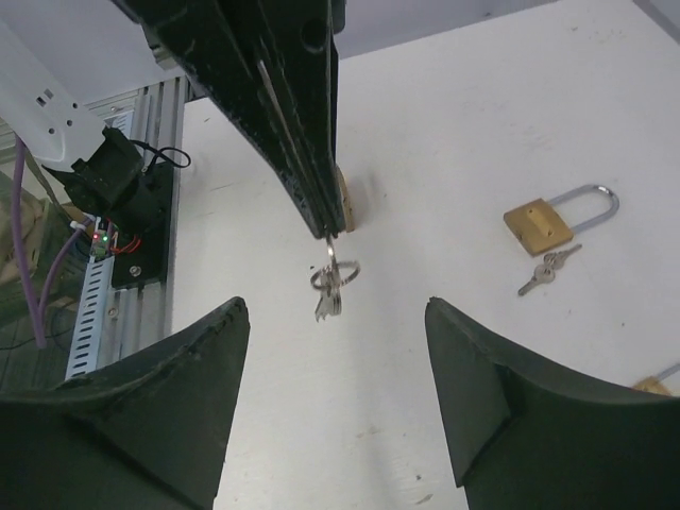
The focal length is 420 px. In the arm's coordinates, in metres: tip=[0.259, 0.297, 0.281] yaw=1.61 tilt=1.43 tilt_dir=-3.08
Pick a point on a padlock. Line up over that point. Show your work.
Padlock: at (537, 225)
Going straight down, the gripper lands at: (392, 429)
Error right in the image ~ 0.164 m
Error up in the image ~ 0.191 m
Image right, in the arm's axes = (cos(yaw), sin(yaw)) = (cos(1.61), sin(1.61)) = (-0.039, 0.999)
Image up, in the arm's axes = (-sin(yaw), cos(yaw)) = (-0.999, -0.039)
Move = error right * image right + error up * image up = 0.164 * (-0.039, 0.999) + 0.191 * (-0.999, -0.039) = (-0.197, 0.156) m
New position = tip + move = (0.259, 0.297) + (-0.197, 0.156) = (0.062, 0.453) m
Distance to move = sqrt((-0.197)**2 + 0.156**2) = 0.251 m
Already lined up (within 0.02 m)? 0.251 >= 0.02, so no
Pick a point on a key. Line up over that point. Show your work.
Key: at (544, 273)
Going straight down, the gripper lands at: (392, 429)
Error right in the image ~ 0.163 m
Error up in the image ~ 0.142 m
Image right, in the arm's axes = (cos(yaw), sin(yaw)) = (cos(1.61), sin(1.61)) = (-0.039, 0.999)
Image up, in the arm's axes = (-sin(yaw), cos(yaw)) = (-0.999, -0.039)
Move = error right * image right + error up * image up = 0.163 * (-0.039, 0.999) + 0.142 * (-0.999, -0.039) = (-0.148, 0.157) m
New position = tip + move = (0.259, 0.297) + (-0.148, 0.157) = (0.111, 0.454) m
Distance to move = sqrt((-0.148)**2 + 0.157**2) = 0.216 m
Already lined up (within 0.02 m)? 0.216 >= 0.02, so no
